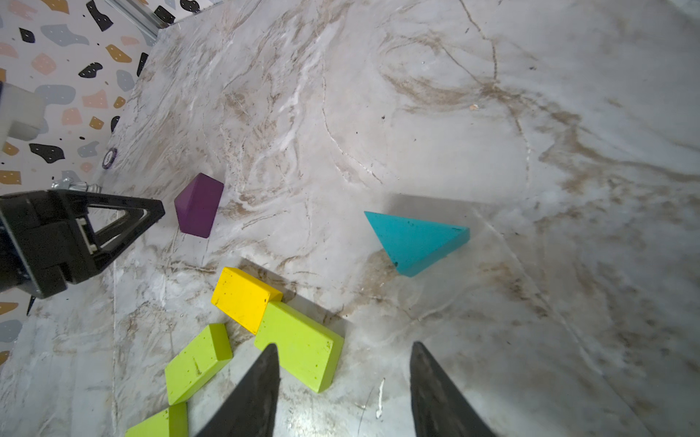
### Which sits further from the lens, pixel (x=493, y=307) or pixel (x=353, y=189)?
pixel (x=353, y=189)

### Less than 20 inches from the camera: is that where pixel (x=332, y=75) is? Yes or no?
Yes.

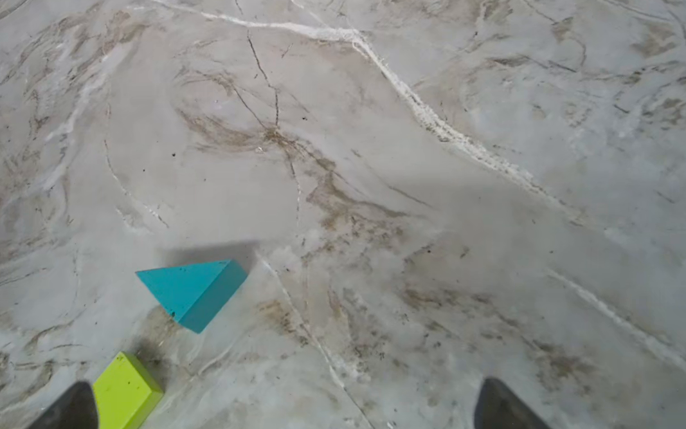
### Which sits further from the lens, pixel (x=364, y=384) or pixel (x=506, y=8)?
pixel (x=506, y=8)

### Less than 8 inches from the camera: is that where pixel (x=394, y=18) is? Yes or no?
No.

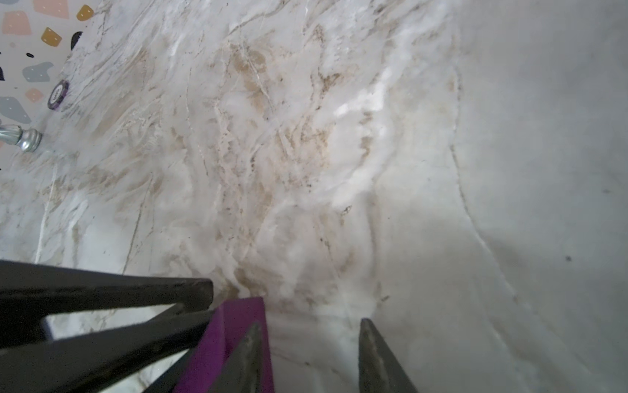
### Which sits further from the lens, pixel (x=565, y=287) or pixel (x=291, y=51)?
pixel (x=291, y=51)

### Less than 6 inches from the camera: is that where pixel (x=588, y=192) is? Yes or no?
Yes.

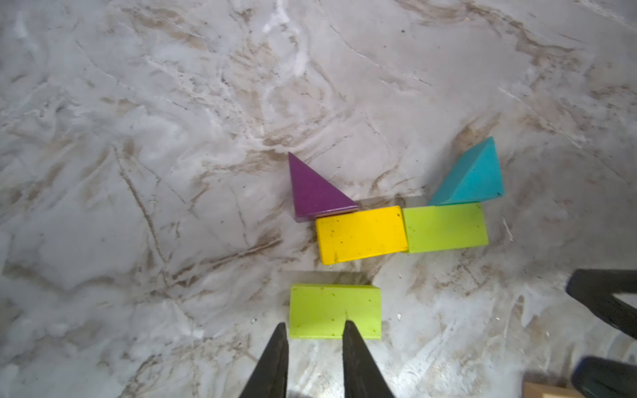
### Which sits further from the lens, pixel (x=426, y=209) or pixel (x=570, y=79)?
pixel (x=570, y=79)

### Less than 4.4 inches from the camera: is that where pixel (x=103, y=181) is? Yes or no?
No.

